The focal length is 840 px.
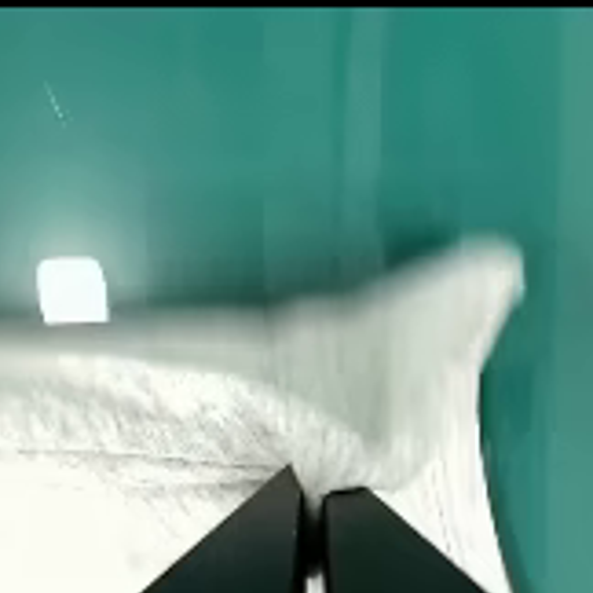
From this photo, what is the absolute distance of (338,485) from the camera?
0.492 feet

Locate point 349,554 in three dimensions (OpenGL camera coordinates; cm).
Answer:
(0.8, -3.7, -12.0)

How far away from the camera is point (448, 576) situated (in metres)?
0.111

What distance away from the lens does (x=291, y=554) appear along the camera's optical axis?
127mm

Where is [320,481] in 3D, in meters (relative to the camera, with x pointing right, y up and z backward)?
(0.004, -0.034, -0.152)

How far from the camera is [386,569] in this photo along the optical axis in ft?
0.372

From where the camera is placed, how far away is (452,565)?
116 millimetres

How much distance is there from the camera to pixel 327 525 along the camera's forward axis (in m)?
0.133

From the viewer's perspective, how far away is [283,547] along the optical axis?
12.5 centimetres

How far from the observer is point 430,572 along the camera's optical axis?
112 mm

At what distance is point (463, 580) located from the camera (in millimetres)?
110

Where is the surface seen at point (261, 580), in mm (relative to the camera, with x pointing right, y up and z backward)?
(-5, -39, -112)

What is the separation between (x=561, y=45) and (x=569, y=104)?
0.67 inches
